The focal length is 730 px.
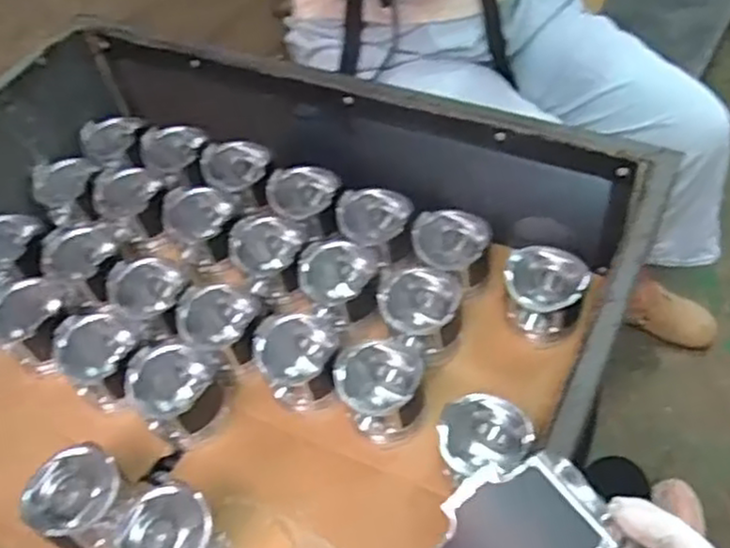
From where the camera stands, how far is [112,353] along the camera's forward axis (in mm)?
789

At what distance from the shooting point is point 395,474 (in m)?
0.70

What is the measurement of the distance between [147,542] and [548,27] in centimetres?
78.6

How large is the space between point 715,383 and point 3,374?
1.11 meters

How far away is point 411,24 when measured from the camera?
34.01 inches

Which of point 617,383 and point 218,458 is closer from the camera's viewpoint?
point 218,458

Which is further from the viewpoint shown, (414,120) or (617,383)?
(617,383)

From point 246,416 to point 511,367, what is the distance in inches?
11.32

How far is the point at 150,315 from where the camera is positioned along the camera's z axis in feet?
2.58

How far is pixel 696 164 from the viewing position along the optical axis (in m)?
0.99

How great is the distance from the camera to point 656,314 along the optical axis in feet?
4.20

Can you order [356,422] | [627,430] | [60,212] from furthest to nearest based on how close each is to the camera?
[627,430] > [60,212] > [356,422]

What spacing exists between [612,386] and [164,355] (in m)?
0.78

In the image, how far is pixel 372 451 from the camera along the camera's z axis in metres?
0.73

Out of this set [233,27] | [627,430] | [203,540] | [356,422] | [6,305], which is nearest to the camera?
[203,540]

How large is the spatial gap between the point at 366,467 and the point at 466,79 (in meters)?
0.47

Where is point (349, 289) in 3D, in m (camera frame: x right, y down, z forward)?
(-0.016, 0.018, 0.818)

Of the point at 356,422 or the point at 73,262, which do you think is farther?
the point at 73,262

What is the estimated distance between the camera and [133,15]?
2.42m

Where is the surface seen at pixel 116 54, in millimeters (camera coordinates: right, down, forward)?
(-298, -265, 926)

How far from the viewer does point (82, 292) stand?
83.4 centimetres

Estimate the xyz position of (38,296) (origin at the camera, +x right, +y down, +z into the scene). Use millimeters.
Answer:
(-349, 25, 813)

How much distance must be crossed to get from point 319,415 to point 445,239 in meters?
0.24
